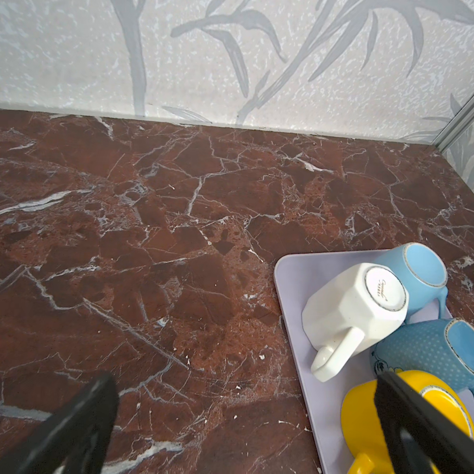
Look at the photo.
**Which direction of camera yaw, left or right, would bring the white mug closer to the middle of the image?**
right

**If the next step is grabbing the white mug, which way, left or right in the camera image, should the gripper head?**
right

